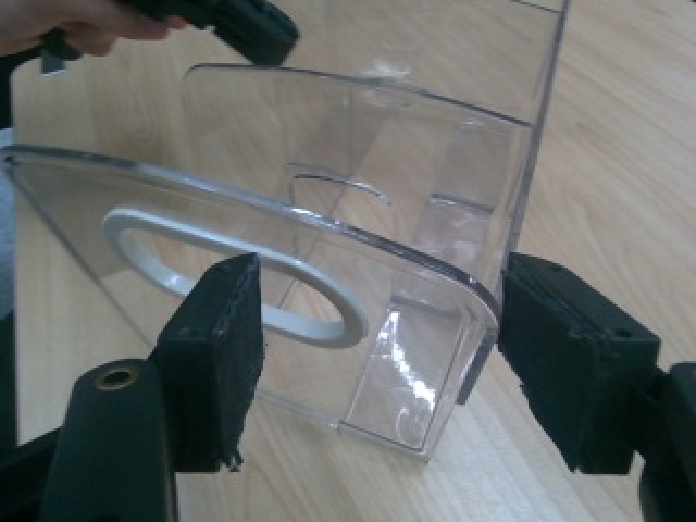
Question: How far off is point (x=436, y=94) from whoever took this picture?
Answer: 376 mm, roughly.

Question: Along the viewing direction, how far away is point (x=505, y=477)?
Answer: The camera is 203 mm from point (x=505, y=477).

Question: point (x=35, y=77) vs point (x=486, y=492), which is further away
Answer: Point (x=35, y=77) is the more distant one.

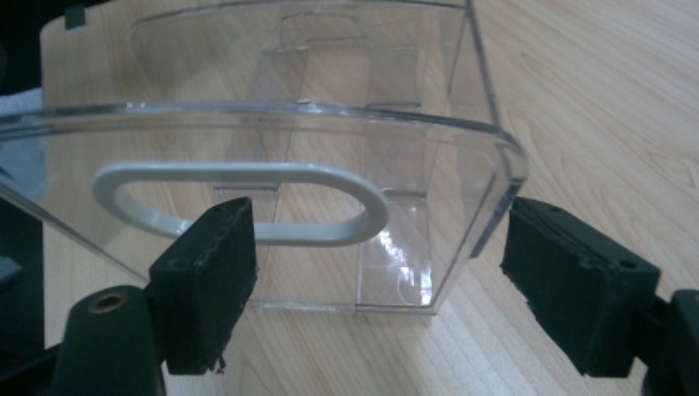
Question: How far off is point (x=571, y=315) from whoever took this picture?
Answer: 73 mm, roughly.

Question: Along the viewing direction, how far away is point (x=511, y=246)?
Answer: The camera is 92 mm from point (x=511, y=246).

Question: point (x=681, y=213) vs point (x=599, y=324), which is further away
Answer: Point (x=681, y=213) is the more distant one.

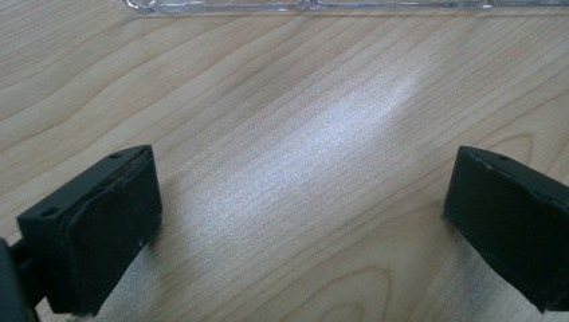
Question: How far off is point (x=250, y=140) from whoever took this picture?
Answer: 106 mm, roughly.

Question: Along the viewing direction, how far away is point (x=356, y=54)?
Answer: The camera is 123 mm from point (x=356, y=54).

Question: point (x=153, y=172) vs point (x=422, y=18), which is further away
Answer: Point (x=422, y=18) is the more distant one.

